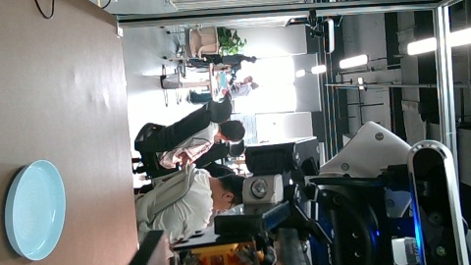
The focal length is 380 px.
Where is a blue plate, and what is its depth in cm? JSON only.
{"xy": [35, 199], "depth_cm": 71.9}
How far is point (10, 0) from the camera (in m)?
0.712
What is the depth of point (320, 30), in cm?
134.9
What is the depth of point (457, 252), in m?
0.300
